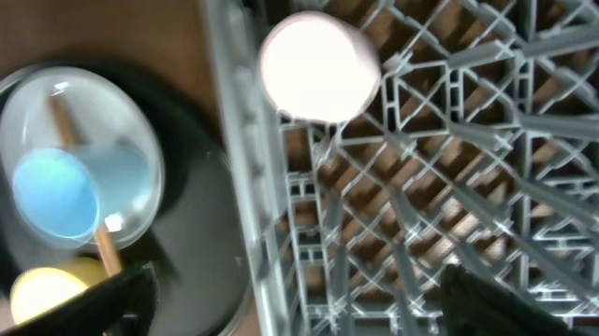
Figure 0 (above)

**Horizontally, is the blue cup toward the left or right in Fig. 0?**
left

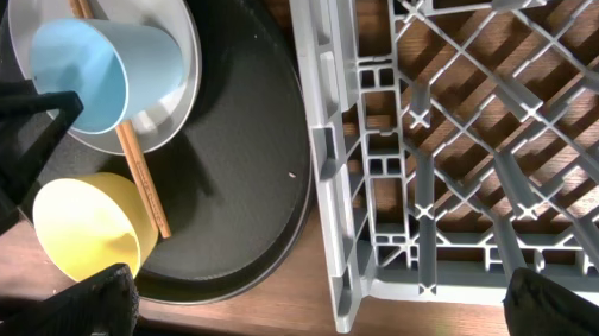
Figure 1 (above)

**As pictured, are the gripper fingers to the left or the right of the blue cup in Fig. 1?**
right

